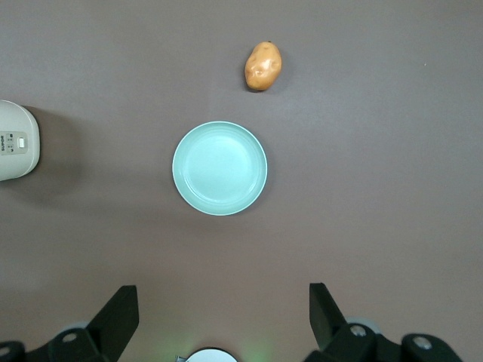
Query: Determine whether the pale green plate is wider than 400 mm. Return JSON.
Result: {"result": false}
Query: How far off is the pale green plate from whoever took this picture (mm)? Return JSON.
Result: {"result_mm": 618}
